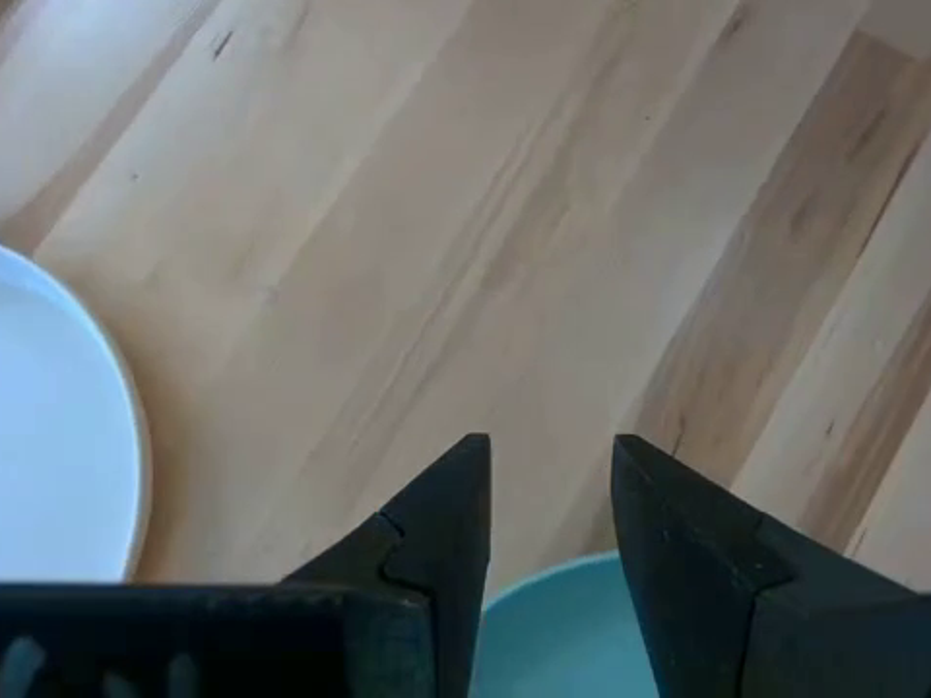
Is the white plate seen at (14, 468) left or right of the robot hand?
Left.
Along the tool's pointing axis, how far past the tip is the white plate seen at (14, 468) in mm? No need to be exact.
100 mm.
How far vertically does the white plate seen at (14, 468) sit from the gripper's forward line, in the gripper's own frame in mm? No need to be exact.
Down by 60 mm.
